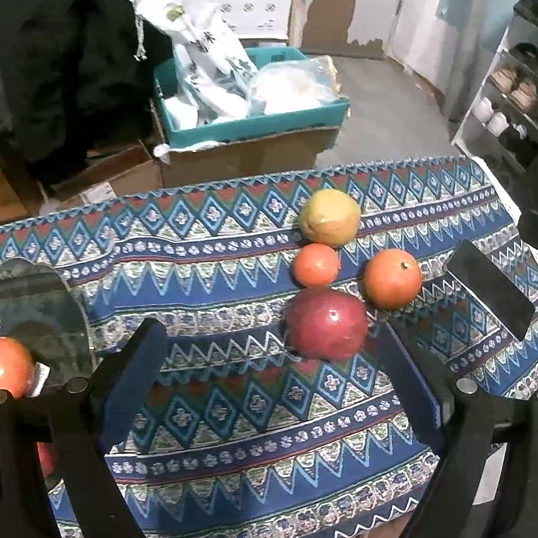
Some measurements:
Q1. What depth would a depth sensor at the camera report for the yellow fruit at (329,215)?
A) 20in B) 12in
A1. B)

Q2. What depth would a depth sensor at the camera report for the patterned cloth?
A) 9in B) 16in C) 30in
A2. A)

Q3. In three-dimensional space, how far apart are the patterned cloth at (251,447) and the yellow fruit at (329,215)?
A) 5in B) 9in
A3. B)

